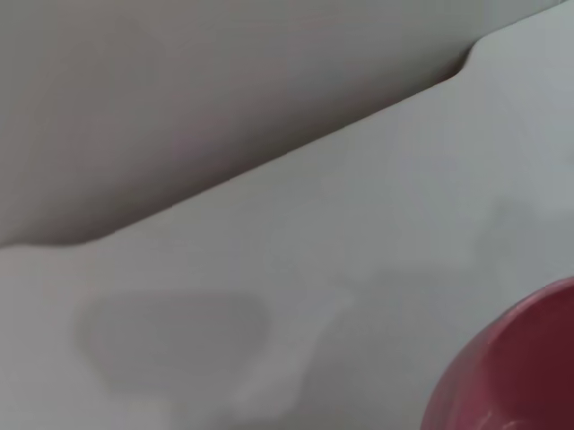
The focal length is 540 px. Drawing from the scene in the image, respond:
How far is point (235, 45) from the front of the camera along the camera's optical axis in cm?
31.5

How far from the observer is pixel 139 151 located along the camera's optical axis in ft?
1.12

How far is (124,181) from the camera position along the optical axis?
1.162 ft

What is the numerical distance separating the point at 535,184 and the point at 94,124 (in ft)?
0.93

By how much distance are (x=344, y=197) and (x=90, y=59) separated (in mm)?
173

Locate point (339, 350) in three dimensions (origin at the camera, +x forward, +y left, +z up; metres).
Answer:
(0.300, -0.032, -0.073)

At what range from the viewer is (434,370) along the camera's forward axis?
0.974 feet

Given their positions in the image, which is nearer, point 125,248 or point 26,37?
point 26,37

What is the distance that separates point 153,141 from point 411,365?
201 mm

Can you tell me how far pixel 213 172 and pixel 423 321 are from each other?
0.18 m

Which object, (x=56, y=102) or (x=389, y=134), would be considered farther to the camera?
(x=389, y=134)

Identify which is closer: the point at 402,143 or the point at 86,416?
the point at 86,416

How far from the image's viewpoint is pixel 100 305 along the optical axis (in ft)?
1.00

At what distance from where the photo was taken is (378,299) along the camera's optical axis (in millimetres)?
318

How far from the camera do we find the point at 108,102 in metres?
0.30

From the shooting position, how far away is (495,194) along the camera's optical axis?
364 mm

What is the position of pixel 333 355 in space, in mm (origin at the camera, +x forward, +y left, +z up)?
(298, -28, -75)
